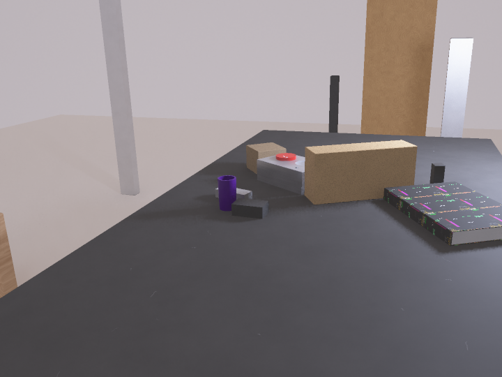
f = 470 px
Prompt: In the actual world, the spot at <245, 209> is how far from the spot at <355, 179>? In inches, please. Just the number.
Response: 9

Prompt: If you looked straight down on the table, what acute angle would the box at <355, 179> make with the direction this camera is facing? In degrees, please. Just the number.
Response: 79

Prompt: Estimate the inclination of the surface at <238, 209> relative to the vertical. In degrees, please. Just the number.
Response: 1

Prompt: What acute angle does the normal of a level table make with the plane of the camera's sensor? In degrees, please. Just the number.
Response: 18

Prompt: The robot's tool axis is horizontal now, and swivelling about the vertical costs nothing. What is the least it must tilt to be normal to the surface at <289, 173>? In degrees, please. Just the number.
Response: 1

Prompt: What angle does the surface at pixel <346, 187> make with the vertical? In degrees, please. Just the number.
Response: 0

